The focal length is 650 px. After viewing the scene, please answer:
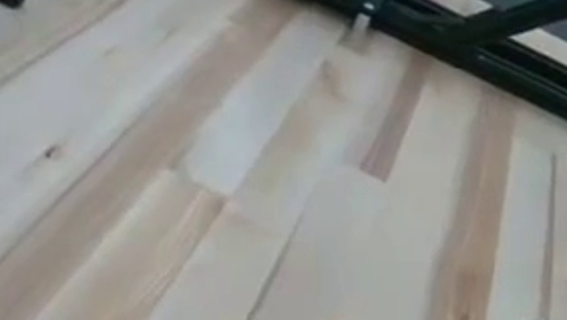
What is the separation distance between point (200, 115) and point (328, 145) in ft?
0.309

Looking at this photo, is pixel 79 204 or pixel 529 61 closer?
pixel 79 204

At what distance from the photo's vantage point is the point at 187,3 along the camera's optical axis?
589 mm

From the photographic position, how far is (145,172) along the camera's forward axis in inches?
16.52

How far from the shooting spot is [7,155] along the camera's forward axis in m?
0.401

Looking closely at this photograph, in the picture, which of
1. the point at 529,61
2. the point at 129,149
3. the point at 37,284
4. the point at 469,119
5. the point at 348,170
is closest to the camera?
the point at 37,284

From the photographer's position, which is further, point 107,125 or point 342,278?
point 107,125

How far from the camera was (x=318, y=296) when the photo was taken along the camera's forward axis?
0.378 m

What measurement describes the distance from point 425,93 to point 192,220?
0.280 m

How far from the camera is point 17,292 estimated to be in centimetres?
33.2

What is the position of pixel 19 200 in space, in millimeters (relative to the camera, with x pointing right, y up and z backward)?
(-142, -23, -378)

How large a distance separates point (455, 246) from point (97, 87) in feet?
0.873

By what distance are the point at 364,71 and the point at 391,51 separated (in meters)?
0.059

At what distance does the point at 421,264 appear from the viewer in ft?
1.375

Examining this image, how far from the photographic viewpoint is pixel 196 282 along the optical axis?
1.195 ft

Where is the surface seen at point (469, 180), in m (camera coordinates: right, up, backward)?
(0.148, -0.015, -0.506)

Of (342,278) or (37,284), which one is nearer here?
(37,284)

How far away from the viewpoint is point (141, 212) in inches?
15.49

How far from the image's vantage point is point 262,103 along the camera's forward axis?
1.664 ft

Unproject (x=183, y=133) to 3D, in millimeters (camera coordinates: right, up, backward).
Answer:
(-65, 16, -456)

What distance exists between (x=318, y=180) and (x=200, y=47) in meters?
0.158

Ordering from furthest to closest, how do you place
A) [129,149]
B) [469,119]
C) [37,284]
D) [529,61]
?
[529,61] → [469,119] → [129,149] → [37,284]

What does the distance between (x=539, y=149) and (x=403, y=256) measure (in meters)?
0.228
